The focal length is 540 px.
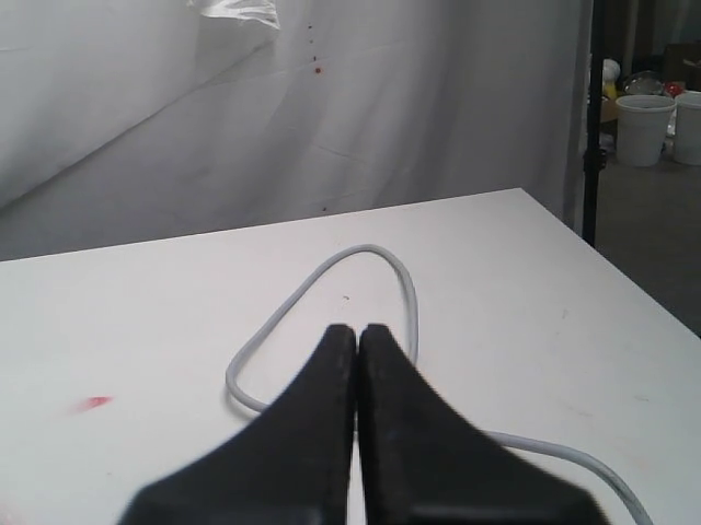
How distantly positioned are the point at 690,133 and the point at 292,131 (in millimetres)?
2524

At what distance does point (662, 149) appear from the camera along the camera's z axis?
284.8 centimetres

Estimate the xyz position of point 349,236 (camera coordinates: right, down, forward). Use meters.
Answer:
(0.001, -0.004, 0.630)

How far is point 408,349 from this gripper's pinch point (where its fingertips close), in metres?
0.331

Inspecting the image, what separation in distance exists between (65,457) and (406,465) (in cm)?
38.5

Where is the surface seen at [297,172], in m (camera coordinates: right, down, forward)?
(-0.091, -0.120, 0.952)

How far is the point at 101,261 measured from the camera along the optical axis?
0.618 metres

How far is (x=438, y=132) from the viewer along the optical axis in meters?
0.977

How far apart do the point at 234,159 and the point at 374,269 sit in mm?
452

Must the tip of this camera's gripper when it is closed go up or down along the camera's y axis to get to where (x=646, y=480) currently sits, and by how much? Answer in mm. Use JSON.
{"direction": "down", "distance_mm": 109}

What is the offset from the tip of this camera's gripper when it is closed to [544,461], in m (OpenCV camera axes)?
(0.120, 0.104, 0.219)

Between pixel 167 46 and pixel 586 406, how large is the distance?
0.750m

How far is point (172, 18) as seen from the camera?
81.2cm

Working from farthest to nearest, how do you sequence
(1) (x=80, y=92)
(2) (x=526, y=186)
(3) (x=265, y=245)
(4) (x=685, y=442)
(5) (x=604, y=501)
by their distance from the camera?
1. (2) (x=526, y=186)
2. (1) (x=80, y=92)
3. (3) (x=265, y=245)
4. (4) (x=685, y=442)
5. (5) (x=604, y=501)

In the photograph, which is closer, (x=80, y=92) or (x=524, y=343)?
(x=524, y=343)

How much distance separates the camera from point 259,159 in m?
0.928

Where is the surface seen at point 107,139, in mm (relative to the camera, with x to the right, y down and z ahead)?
(-381, -160, 861)

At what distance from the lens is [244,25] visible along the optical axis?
83.8 cm

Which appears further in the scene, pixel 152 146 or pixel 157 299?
pixel 152 146

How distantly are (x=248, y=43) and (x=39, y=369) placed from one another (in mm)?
582

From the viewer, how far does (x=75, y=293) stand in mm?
561

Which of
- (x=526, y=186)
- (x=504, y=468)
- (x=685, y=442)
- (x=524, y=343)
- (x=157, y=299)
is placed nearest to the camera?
(x=504, y=468)

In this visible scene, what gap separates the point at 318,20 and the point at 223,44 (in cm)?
15.3

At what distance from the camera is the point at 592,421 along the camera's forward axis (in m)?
0.366

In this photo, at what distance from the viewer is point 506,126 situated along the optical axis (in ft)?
3.273

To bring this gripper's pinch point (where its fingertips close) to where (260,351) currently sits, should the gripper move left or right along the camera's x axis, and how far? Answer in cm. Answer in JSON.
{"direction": "left", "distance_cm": 7.6}
